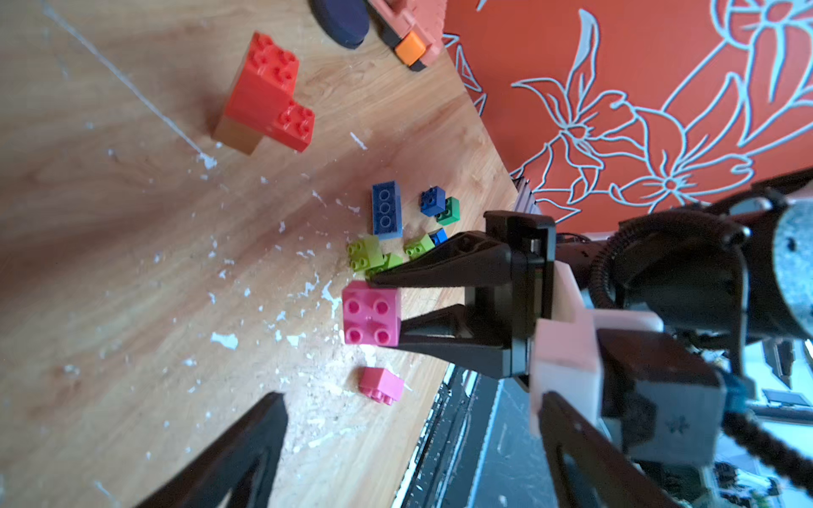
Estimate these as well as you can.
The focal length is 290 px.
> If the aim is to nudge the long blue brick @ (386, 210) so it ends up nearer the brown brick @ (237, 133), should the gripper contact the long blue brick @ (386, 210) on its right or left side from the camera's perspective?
right
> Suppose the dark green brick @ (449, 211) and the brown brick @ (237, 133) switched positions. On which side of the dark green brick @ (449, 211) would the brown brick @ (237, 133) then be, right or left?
right
